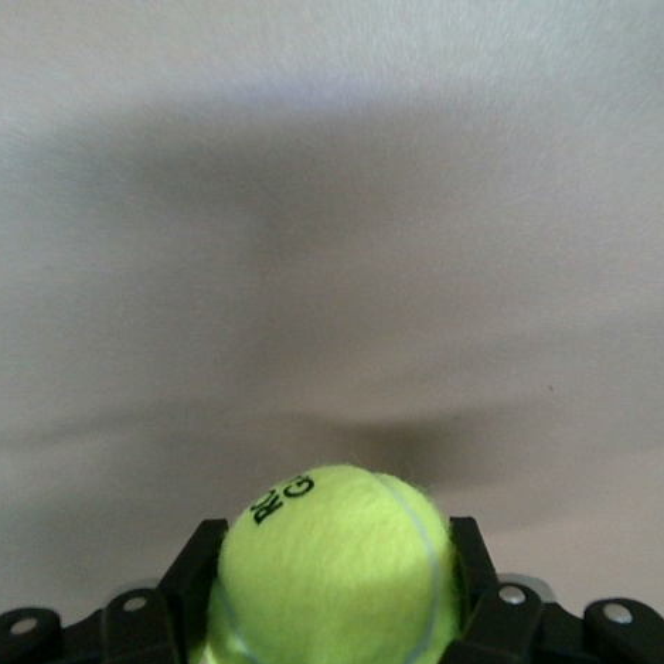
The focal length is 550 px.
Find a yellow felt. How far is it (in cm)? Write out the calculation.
Location: (334, 575)
Opposite edges: (217, 571), (455, 571)
Apparent span = 455 − 217 = 238 px
Physical span ≈ 5.7 cm
Distance = focal length × physical span ÷ apparent span = 550 × 5.7 ÷ 238 = 13.2 cm
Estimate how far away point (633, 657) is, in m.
0.092
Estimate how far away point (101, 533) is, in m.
0.208
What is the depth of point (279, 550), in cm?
12.6
